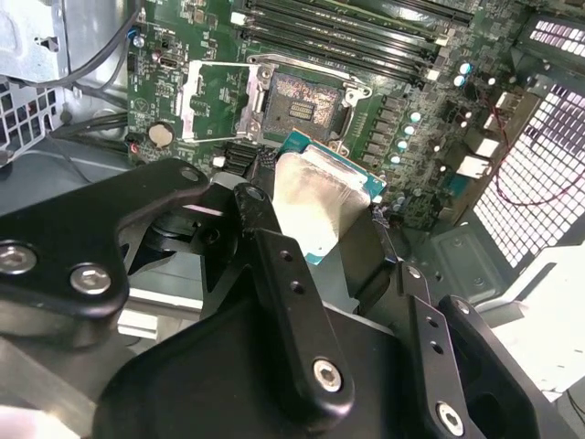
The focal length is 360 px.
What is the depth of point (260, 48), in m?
0.275
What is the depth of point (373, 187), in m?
0.147
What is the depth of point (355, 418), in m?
0.065
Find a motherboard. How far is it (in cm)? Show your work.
Position in the image: (385, 80)
Endpoints: (129, 115), (488, 115)
Apparent size = 488 - 129 = 359 px
Real size: about 29.9 cm
Distance from the camera = focal length * real size / apparent size = 360 * 29.9 / 359 = 30.0 cm
